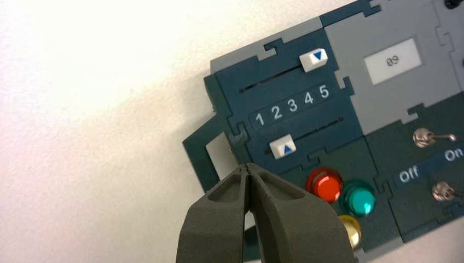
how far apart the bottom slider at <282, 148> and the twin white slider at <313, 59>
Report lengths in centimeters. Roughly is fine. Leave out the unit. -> 7
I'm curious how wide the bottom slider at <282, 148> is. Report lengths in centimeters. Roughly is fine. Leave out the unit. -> 2
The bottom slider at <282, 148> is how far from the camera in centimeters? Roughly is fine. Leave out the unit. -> 19
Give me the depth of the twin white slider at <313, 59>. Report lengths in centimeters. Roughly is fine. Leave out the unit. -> 18
